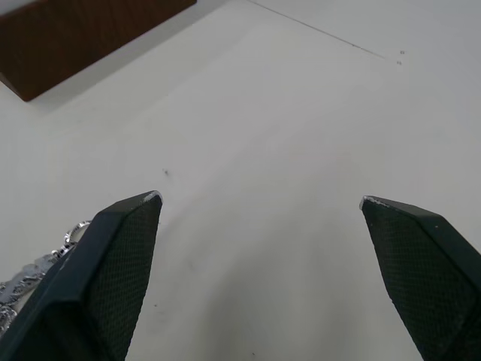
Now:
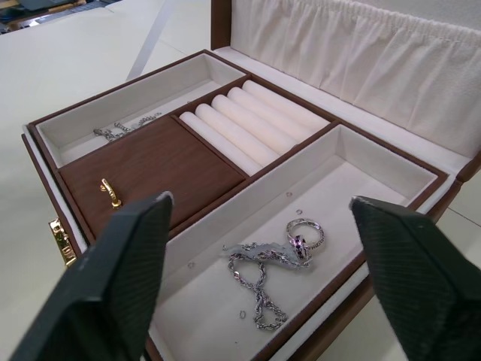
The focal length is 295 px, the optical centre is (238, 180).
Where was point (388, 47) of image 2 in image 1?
out of view
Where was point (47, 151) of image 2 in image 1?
out of view
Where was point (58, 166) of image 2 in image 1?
out of view
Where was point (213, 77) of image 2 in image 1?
out of view
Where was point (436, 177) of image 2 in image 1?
out of view
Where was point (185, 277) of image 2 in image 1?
out of view
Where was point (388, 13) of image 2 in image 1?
out of view
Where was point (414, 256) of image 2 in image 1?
on the gripper
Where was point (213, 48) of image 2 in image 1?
out of view
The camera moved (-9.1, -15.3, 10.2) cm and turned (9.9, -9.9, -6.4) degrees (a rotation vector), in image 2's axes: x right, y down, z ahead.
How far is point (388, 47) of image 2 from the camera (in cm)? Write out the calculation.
Same point in image 1: out of view, so can't triangulate
Depth by eye ≈ 17.8 cm
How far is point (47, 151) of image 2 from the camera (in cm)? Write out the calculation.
Same point in image 1: out of view, so can't triangulate
Depth by eye ≈ 18.4 cm
